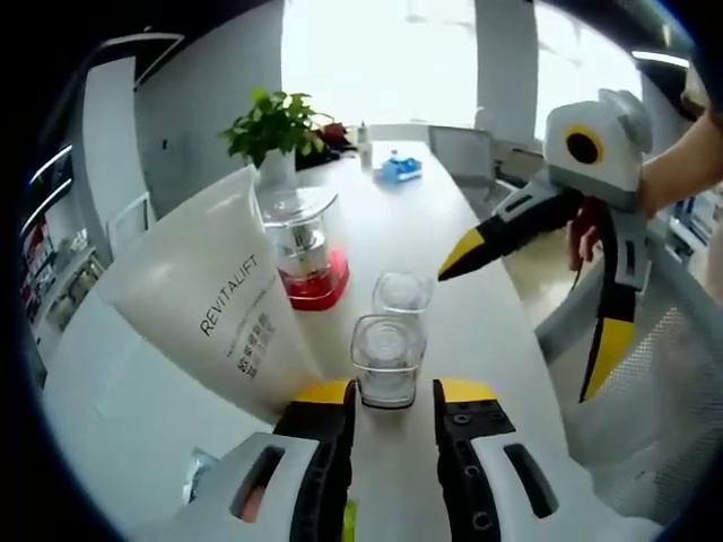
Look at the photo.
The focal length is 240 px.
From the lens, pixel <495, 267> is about 12.9 in away.
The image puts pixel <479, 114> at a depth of 64.4 in.
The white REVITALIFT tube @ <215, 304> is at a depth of 2.1 in.
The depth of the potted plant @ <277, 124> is 24.2 in.
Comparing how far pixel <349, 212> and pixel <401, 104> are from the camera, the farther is pixel <401, 104>.
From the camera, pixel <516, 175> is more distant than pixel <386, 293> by 67.7 in.
